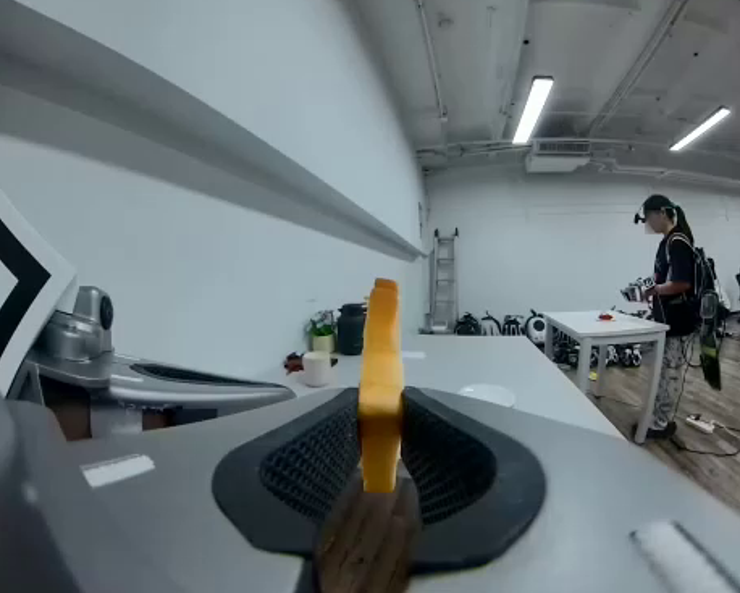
(1) Give me the depth of the spot located at (380, 361).
Solution: 12 cm.
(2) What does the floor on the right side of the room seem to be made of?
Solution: Wood or wood-look planks
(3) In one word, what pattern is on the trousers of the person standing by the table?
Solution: Camouflage
(4) Distance of the spot at (377, 91) from the lens?
Solution: 149 cm.
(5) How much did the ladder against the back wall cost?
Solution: The photo doesn't show what the ladder cost, so I can't tell.
